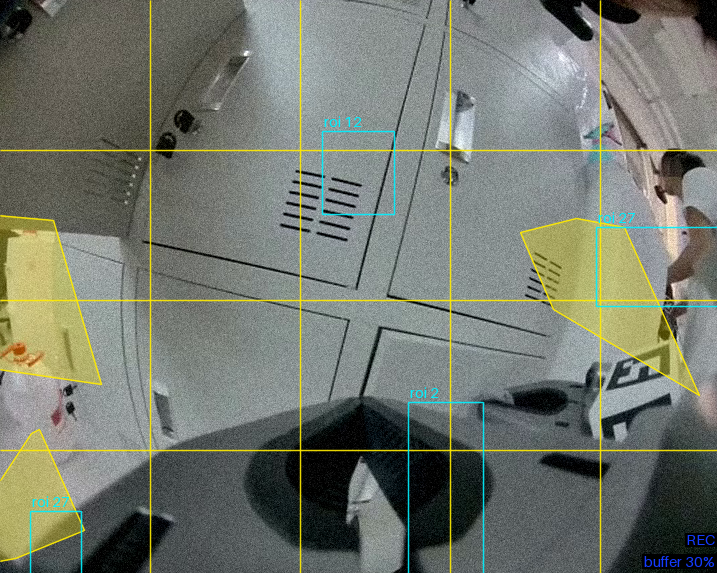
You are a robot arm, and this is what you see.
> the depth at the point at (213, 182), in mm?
172 mm
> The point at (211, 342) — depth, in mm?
181 mm
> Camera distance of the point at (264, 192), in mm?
178 mm
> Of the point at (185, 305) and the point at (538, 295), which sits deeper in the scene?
The point at (538, 295)
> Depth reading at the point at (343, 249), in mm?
188 mm
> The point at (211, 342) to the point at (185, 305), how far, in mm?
48 mm
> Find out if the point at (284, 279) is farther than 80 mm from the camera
Yes
